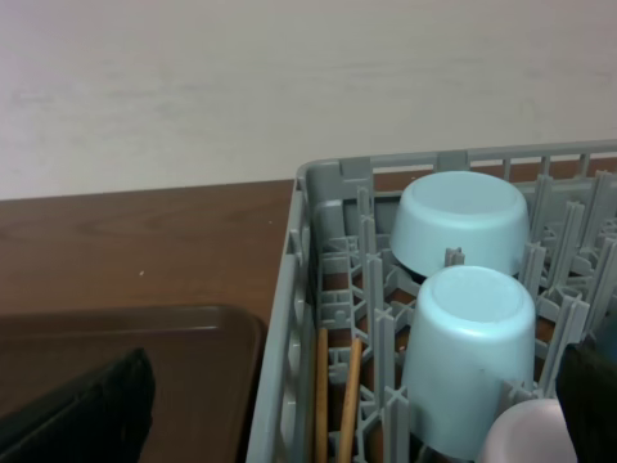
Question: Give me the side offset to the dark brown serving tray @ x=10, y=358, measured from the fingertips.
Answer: 271mm to the left to line up with the dark brown serving tray @ x=10, y=358.

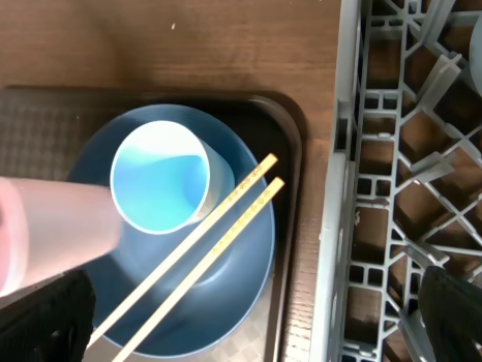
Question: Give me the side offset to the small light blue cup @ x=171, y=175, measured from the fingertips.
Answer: 68mm to the left to line up with the small light blue cup @ x=171, y=175.

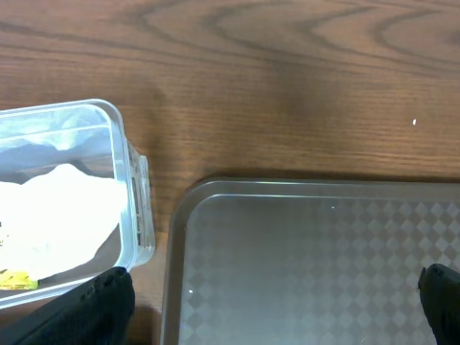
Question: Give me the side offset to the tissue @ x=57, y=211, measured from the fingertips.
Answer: 200mm to the left to line up with the tissue @ x=57, y=211.

